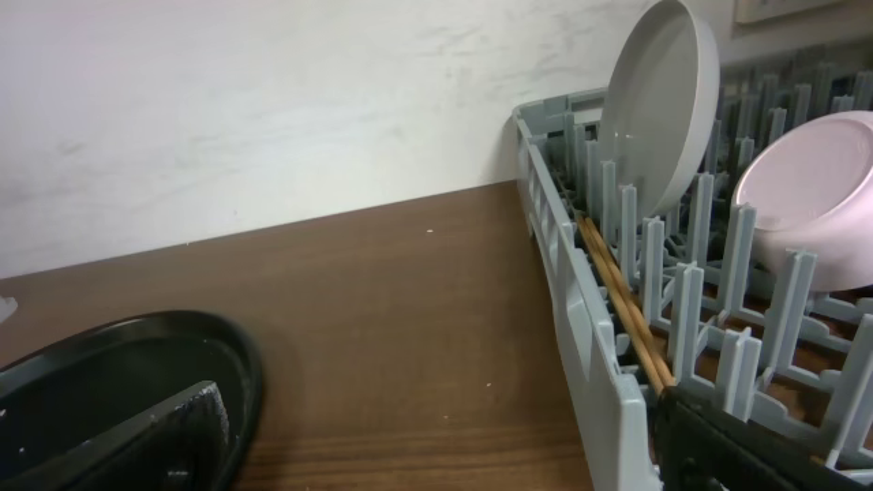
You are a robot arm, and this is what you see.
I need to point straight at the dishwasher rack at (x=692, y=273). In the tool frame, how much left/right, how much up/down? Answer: right 0.134 meters; down 0.038 meters
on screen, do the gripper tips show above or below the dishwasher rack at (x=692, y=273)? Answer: below
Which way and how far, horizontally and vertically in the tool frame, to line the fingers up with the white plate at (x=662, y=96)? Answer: right 0.194 meters; up 0.030 meters
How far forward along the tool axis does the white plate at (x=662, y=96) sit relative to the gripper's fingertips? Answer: 0.325 meters
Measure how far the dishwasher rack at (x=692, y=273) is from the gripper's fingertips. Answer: 0.191 meters
